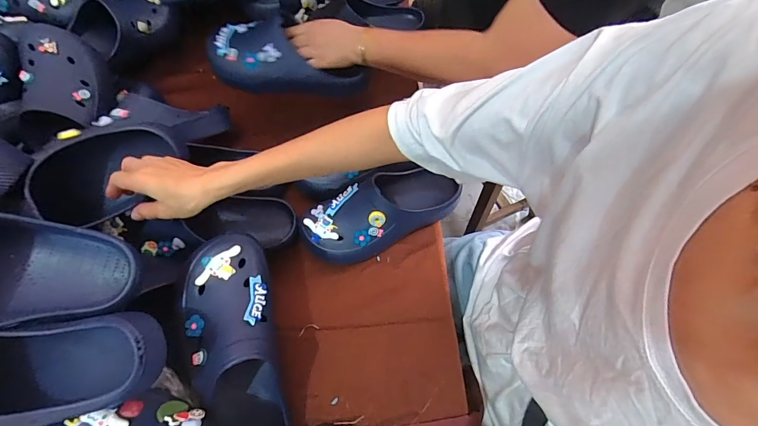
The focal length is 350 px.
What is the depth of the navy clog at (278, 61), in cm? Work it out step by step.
Opposite edges: (209, 61), (365, 67)
True span ≈ 27.1 cm
Apparent span = √((365 − 209)² + (67 − 61)²) = 156 px
Distance from the camera = focal length × true span ÷ apparent span = 350 × 27.1 ÷ 156 = 60.8 cm
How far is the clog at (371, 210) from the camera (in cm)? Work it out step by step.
Opposite edges: (311, 251), (446, 177)
True span ≈ 23.7 cm
Apparent span = √((446 − 311)² + (251 − 177)²) = 154 px
Distance from the camera = focal length × true span ÷ apparent span = 350 × 23.7 ÷ 154 = 53.9 cm
